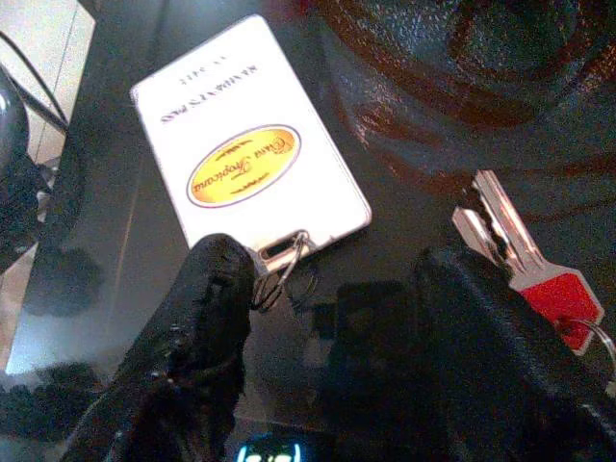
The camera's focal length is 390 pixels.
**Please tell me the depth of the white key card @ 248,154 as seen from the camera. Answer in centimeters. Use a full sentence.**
The camera is separated from the white key card @ 248,154 by 13.2 cm.

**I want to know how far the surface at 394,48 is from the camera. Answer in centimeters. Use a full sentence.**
The surface at 394,48 lies at roughly 15.6 cm from the camera.

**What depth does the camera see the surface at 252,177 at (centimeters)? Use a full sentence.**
In camera coordinates, the surface at 252,177 has a depth of 12.8 cm.

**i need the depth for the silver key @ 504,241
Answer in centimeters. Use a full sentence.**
In this image, the depth of the silver key @ 504,241 is roughly 10.9 cm.

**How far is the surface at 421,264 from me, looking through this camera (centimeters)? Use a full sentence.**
In this image, the depth of the surface at 421,264 is roughly 9.5 cm.

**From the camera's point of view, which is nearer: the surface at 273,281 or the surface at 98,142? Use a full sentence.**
For the surface at 273,281 versus the surface at 98,142, closer to the camera is the surface at 273,281.

